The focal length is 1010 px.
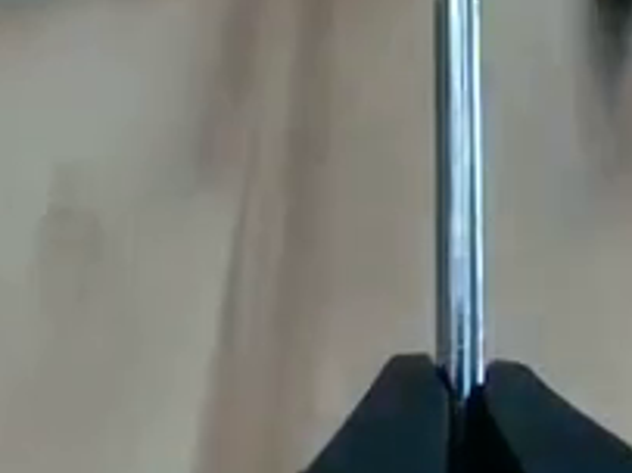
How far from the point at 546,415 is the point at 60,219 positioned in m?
0.16

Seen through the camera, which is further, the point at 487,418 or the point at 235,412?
the point at 235,412

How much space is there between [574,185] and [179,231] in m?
0.10

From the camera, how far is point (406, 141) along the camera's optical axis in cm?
24.7

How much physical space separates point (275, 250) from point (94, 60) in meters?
0.07

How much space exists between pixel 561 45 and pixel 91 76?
0.12 m

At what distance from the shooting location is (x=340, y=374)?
20.9cm

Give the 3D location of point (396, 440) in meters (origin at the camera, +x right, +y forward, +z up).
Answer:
(0.007, 0.084, -0.017)

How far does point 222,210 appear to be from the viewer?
23.3 cm

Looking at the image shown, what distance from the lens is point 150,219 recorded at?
0.23 metres

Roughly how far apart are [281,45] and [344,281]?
7.5cm

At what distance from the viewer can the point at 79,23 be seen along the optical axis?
10.47 inches

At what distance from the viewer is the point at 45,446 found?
197 mm

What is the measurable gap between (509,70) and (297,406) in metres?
0.11

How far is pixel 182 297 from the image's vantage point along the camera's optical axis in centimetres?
21.9

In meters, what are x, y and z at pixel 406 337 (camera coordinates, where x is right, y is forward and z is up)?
(0.019, 0.215, -0.022)

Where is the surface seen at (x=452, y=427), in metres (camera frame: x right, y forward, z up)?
(0.012, 0.088, -0.017)

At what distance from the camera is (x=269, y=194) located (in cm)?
23.6

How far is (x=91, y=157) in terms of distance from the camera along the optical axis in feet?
0.79
